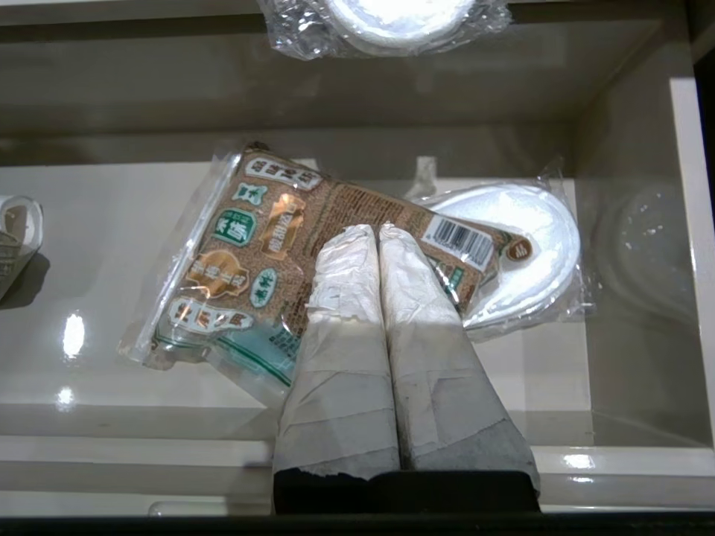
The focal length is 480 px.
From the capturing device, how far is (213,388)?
40.6 cm

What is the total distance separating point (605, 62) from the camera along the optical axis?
0.34 metres

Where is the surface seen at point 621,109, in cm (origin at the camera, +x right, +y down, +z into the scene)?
(18.5, -11.2, 34.6)

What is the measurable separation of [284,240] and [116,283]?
0.614ft

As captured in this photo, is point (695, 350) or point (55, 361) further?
point (55, 361)

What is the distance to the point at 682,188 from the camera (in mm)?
281

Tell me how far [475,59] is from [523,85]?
54mm

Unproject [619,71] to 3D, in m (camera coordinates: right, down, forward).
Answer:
(0.186, -0.140, 0.349)

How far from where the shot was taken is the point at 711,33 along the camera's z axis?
0.29 m

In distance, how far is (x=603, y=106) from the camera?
37.0 centimetres

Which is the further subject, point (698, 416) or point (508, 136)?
point (508, 136)

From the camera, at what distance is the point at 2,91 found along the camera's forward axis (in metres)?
0.38

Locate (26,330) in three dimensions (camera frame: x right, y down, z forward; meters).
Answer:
(-0.305, 0.058, 0.424)

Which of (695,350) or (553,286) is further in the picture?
(553,286)

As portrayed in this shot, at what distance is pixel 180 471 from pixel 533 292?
277mm

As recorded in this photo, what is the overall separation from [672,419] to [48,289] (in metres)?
0.50

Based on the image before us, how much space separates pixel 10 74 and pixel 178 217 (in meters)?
0.17

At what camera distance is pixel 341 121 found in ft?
1.41

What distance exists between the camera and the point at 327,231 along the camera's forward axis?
0.35 m

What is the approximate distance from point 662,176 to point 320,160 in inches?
10.22

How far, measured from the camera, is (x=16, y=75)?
14.21 inches
